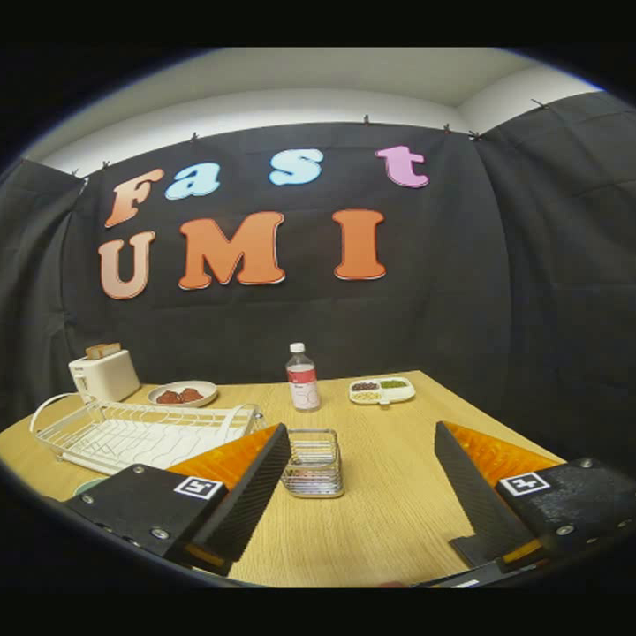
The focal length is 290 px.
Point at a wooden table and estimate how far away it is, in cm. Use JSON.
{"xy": [390, 521], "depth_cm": 26.1}
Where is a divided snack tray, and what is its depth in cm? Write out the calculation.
Position in the image: (382, 389)
Endpoints: (349, 394), (414, 388)
Span in the image = √((414 - 349)² + (394 - 388)²) = 65 px
Actual span ≈ 15.6 cm
Distance = focal length · actual span / span in the image = 290 · 15.6 / 65 = 69.6 cm
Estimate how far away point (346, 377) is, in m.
0.869
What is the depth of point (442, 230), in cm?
87.8
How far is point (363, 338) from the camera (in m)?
0.870
